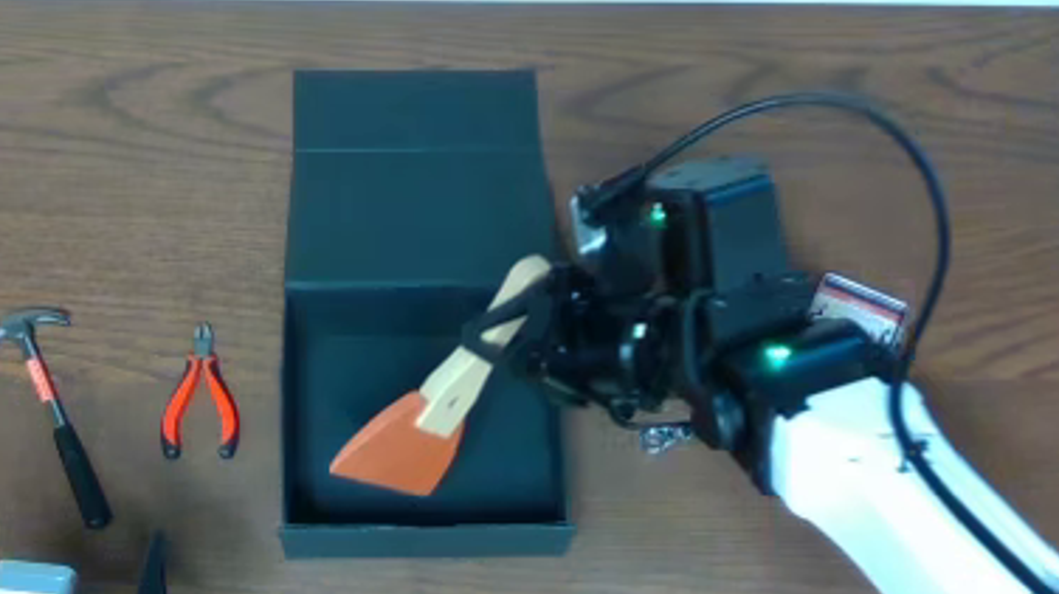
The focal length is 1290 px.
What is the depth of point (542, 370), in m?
0.707
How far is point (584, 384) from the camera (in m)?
0.733
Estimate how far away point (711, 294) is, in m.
0.650
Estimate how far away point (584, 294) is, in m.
0.723
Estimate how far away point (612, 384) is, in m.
0.720
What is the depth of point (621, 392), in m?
0.725
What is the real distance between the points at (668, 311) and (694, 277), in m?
0.049
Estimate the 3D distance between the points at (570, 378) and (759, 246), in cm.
13.8
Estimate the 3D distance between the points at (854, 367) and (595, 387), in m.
0.172
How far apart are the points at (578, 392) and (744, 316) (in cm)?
12.3
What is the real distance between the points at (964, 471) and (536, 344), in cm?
24.8
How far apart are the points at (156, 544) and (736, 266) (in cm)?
35.7
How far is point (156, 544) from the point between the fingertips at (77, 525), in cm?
5.1
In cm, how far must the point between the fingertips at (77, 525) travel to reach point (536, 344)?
28.7
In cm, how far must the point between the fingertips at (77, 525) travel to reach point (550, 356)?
29.2
